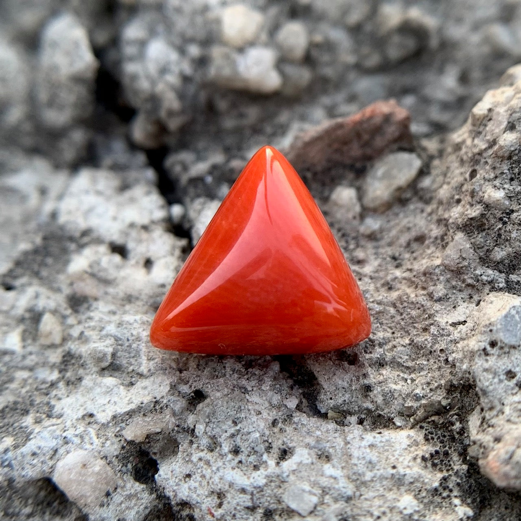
<question>From this vantage point, how far off is the small red rock fragment at x=353, y=138 in centimeters? Leave out the unit.</question>
<answer>5</answer>
<question>Estimate how far from the lens the white pebble at x=84, y=478 is. (in centimeters) Leave out the unit.</question>
<answer>4</answer>
<question>Depth to the red coral gemstone at x=264, y=276, please. (in centimeters) Leave out the unit.</question>
<answer>4</answer>
<question>the depth at point x=460, y=423 in centimeters? Leave out the unit.</question>
<answer>4</answer>
<question>Find the real distance, not the image one, between the small red rock fragment at x=353, y=138 and point x=511, y=324. (in centimeters) Leave out the unit.</question>
<answer>2</answer>
<question>How far away does point x=415, y=425 sit from the point where this was shot in centimeters? Leave out the unit.</question>
<answer>4</answer>
